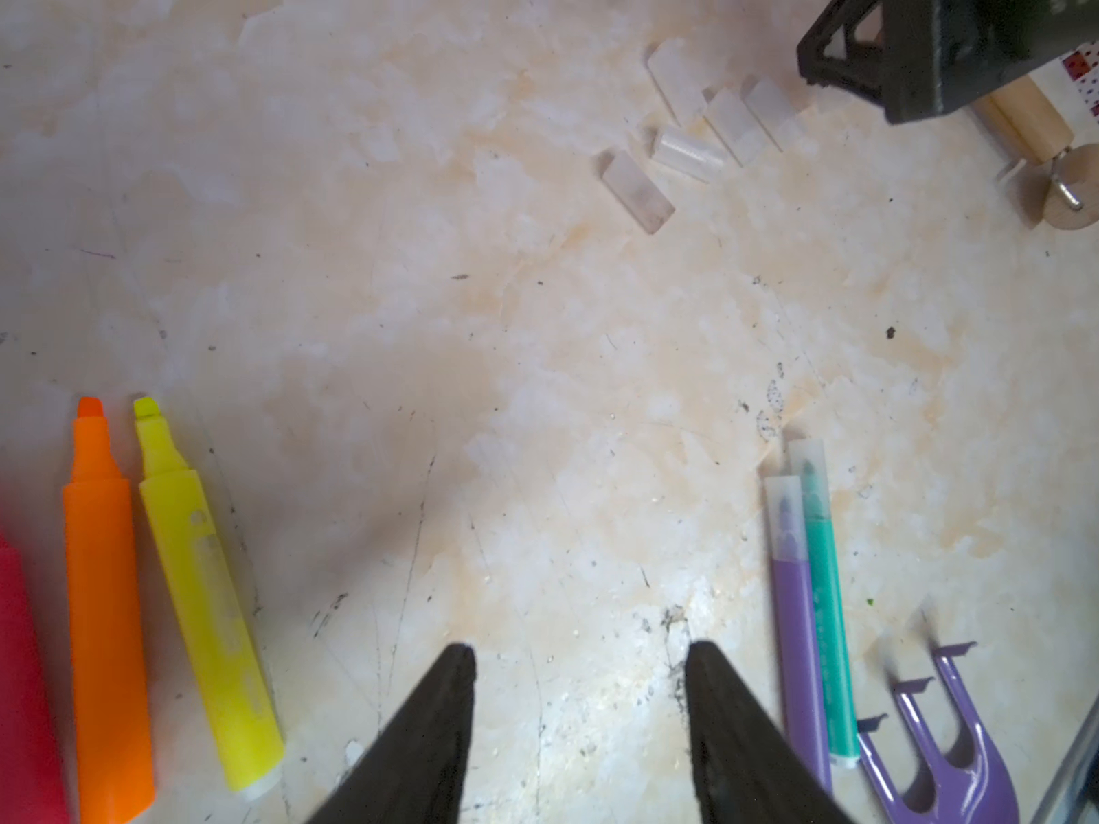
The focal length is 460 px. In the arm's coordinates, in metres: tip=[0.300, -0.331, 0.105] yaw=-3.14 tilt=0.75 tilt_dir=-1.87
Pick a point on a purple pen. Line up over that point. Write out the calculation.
Purple pen: at (797, 628)
Where the gripper would land: (513, 602)
Gap right in the image ≈ 0.124 m
Gap up in the image ≈ -0.013 m
Image right, in the arm's axes = (cos(yaw), sin(yaw)) = (cos(-3.14), sin(-3.14)) = (-1.000, -0.002)
Image up, in the arm's axes = (-sin(yaw), cos(yaw)) = (0.002, -1.000)
Move = gap right × image right + gap up × image up = 0.124 × (-1.000, -0.002) + (-0.013) × (0.002, -1.000) = (-0.124, 0.013) m
Goal = tip + move = (0.300, -0.331) + (-0.124, 0.013) = (0.176, -0.318) m
Length of the move = √((-0.124)² + 0.013²) = 0.125 m
Lined up before the move (within 0.02 m)? 0.125 ≥ 0.02, so no
